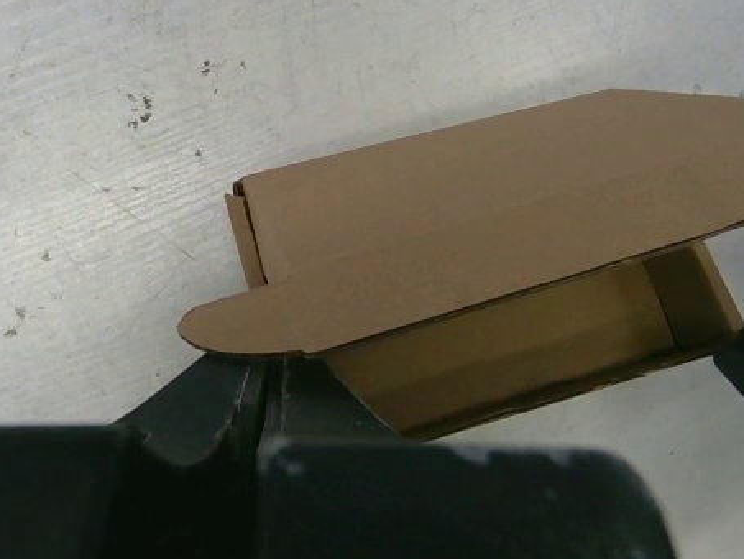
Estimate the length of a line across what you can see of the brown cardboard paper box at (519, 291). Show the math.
Real size ≈ 8.9 cm
Endpoints: (479, 120), (546, 402)
Apparent size = √((546 − 479)² + (402 − 120)²) = 290 px
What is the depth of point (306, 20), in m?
0.217
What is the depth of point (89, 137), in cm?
20.8
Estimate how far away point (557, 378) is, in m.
0.201
